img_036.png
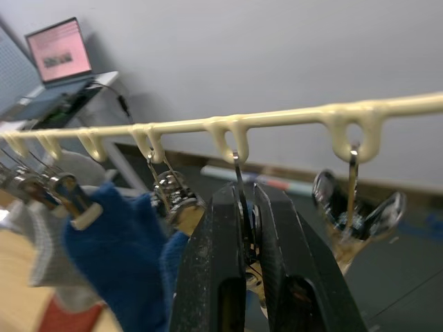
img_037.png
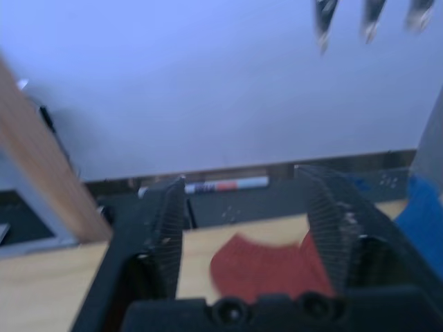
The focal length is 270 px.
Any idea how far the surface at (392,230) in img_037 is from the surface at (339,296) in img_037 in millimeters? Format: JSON {"result_mm": 24}
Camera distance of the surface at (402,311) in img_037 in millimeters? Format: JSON {"result_mm": 50}
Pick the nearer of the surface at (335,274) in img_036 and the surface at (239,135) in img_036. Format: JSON {"result": "surface at (335,274) in img_036"}
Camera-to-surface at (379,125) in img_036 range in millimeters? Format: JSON {"result_mm": 79}
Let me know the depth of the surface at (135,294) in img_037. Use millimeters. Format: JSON {"result_mm": 71}
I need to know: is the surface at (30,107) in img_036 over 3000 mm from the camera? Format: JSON {"result": false}
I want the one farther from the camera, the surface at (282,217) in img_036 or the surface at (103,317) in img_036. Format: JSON {"result": "surface at (103,317) in img_036"}
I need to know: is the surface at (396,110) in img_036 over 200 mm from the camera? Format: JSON {"result": false}
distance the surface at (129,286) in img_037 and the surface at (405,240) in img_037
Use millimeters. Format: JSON {"result_mm": 71}
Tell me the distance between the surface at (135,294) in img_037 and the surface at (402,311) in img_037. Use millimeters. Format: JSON {"result_mm": 61}
